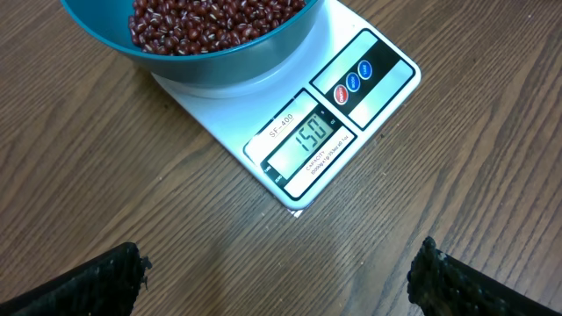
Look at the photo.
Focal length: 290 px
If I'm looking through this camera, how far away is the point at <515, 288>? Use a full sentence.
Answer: The z-distance from the camera to the point at <515, 288> is 19.6 cm.
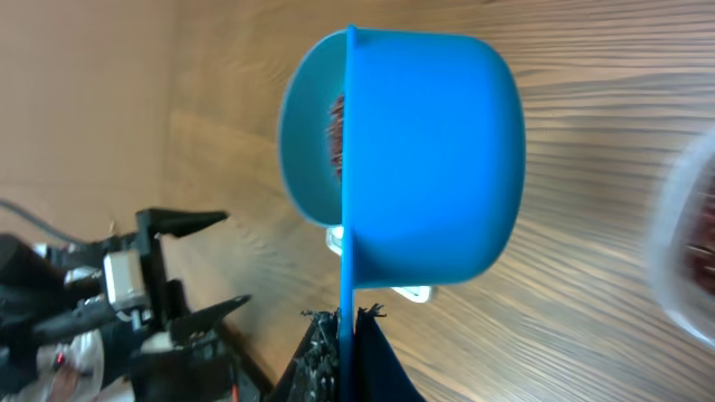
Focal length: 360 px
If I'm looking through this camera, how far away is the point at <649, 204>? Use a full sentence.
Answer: The z-distance from the camera to the point at <649, 204> is 23.4 cm.
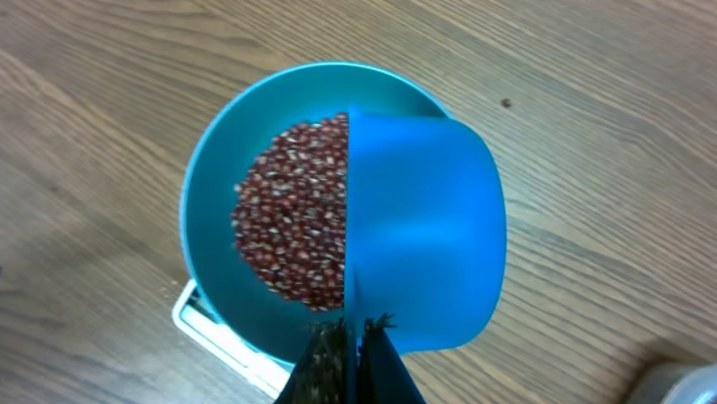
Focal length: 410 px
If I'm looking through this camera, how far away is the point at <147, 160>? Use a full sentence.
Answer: The z-distance from the camera to the point at <147, 160> is 33.6 cm.
